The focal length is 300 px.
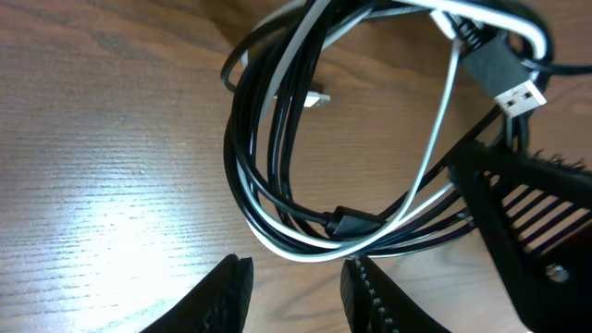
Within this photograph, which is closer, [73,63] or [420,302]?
[73,63]

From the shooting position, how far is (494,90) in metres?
0.12

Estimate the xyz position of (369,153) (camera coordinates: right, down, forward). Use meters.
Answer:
(0.069, -0.013, 0.290)

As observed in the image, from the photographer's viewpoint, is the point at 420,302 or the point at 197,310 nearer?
the point at 197,310

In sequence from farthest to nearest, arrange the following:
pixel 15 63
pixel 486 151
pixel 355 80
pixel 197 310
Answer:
pixel 355 80, pixel 15 63, pixel 486 151, pixel 197 310

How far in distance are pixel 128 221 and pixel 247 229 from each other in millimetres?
90

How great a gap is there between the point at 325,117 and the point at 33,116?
195 mm

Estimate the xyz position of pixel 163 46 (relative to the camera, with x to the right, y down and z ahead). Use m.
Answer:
(-0.085, -0.076, 0.189)

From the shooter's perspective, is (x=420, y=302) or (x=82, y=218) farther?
(x=420, y=302)

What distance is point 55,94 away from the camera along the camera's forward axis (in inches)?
6.77

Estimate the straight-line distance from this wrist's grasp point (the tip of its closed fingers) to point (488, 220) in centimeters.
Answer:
9.2

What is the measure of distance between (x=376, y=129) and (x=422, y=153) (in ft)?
0.24

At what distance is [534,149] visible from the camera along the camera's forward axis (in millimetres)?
424

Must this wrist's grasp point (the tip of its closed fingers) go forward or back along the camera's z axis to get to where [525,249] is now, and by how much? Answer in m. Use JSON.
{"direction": "forward", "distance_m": 0.029}

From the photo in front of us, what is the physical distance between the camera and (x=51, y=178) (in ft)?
0.60

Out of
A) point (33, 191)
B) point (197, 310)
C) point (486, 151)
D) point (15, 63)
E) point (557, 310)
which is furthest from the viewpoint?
point (33, 191)

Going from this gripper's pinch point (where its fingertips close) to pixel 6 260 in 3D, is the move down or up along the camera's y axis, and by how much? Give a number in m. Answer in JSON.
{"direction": "down", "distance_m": 0.024}

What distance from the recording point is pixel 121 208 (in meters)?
0.21

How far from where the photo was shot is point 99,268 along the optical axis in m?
0.21

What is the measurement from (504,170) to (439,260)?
312 millimetres

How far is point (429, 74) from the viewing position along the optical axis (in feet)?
0.97

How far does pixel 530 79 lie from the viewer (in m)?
0.11

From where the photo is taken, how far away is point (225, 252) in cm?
25.1

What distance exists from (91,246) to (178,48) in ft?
0.48

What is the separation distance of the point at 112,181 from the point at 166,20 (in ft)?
0.36

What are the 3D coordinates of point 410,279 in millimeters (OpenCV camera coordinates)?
(142, 143, 380)

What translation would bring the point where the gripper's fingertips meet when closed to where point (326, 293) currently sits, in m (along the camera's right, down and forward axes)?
(0.031, 0.101, 0.224)
